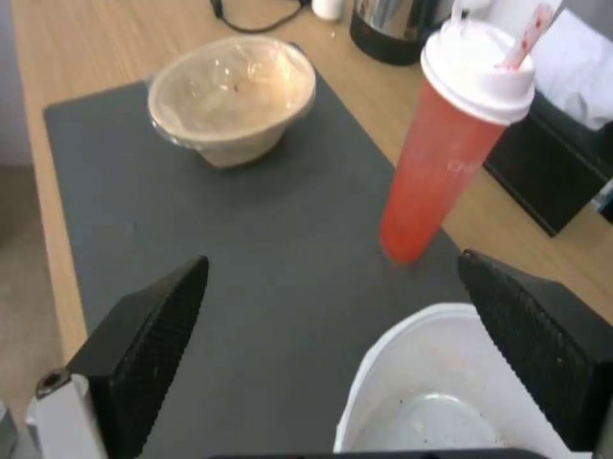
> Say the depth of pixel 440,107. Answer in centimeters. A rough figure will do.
Around 24cm.
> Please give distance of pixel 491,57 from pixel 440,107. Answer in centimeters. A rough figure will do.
The distance is about 5cm.
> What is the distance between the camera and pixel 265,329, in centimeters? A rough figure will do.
Its depth is about 31cm.
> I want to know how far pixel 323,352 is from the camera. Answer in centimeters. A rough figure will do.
It's about 31cm away.
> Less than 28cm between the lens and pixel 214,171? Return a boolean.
false
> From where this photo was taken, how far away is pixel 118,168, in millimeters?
Its depth is about 379mm.
